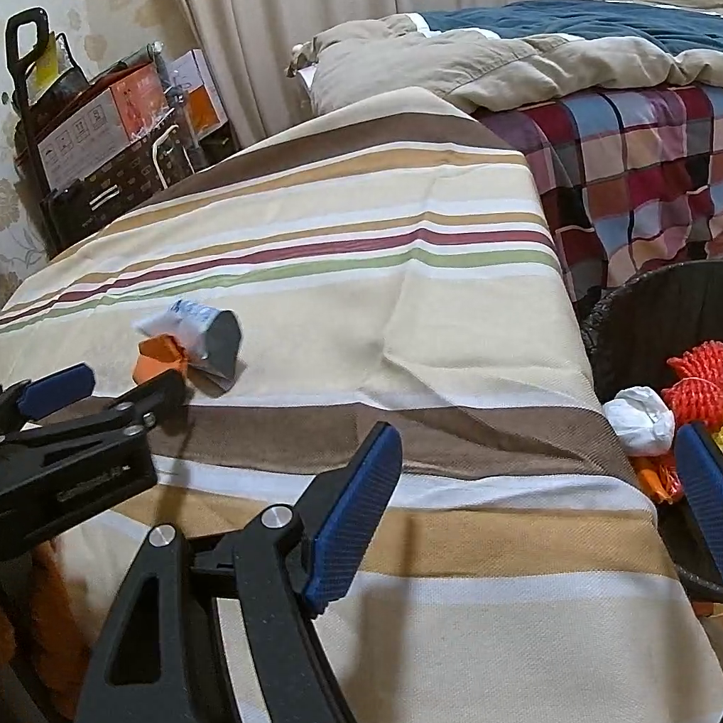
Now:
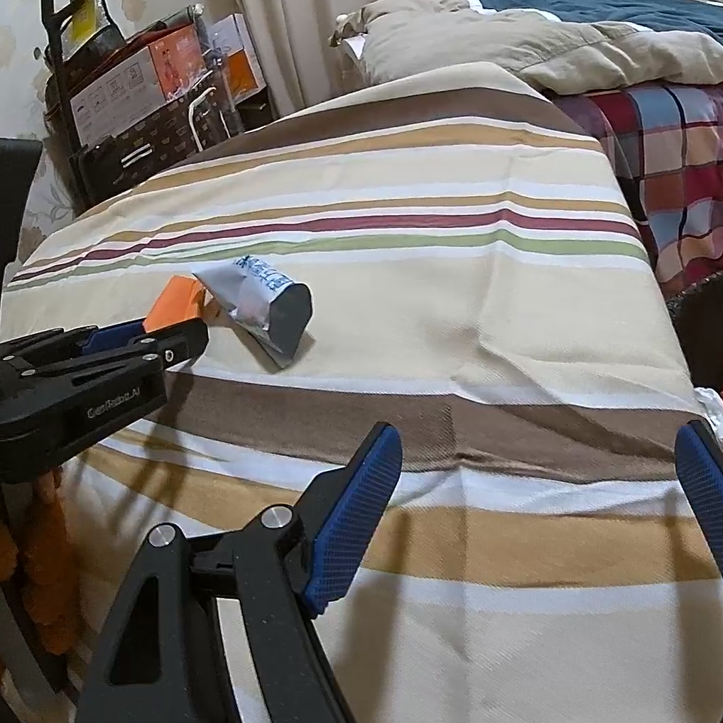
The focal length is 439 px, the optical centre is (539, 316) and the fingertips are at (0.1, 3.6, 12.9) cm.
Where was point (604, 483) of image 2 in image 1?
[491, 478]
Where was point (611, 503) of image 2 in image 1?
[497, 497]
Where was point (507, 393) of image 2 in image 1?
[407, 400]
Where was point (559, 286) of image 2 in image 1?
[465, 298]
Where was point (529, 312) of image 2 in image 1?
[433, 324]
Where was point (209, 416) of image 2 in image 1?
[168, 437]
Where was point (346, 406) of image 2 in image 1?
[273, 420]
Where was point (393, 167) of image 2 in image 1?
[326, 197]
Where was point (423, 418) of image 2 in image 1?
[332, 426]
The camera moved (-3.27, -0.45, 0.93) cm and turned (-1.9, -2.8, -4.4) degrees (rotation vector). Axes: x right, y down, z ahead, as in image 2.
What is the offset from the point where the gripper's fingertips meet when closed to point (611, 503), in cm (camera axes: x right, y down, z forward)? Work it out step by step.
Same point in image 1: (497, 497)
Lens distortion: too large to triangulate
Depth by eye ≈ 12.2 cm
Right of the camera ≈ 2.2 cm
Down from the camera ≈ 5.6 cm
Offset = (right, down, depth) - fingertips = (2.2, 5.6, 12.2) - (0.1, 3.6, 12.9) = (2.1, 2.0, -0.7) cm
Would the fingertips close on that exact spot? maybe
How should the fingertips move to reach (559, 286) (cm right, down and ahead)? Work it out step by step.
Same point in image 1: (465, 298)
Lens distortion: small
With the camera's turn undone = (465, 298) rotated by (1.9, 2.8, 4.4) degrees = (489, 279)
Parallax in x = 489 - 559 = -70 px
Pixels from centre = 489 - 539 = -50 px
Depth = (focal length × move right - pixels from centre × move ahead) / parallax = (439 × (-3.27) - (-50) × 0.93) / (-70) = (-1435.53 - (-46.5)) / (-70) = -1389.03 / (-70) = 19.8 cm
Right of the camera = (x - centre x) × depth / focal length = (559 - 539) × 19.8 / 439 = 0.9 cm
Down from the camera = (y - centre y) × depth / focal length = (286 - 316) × 19.8 / 439 = -1.4 cm
Offset = (right, down, depth) - fingertips = (0.9, -1.4, 19.8) - (0.1, 3.6, 12.9) = (0.8, -5.0, 6.9) cm
Would the fingertips close on that exact spot? no
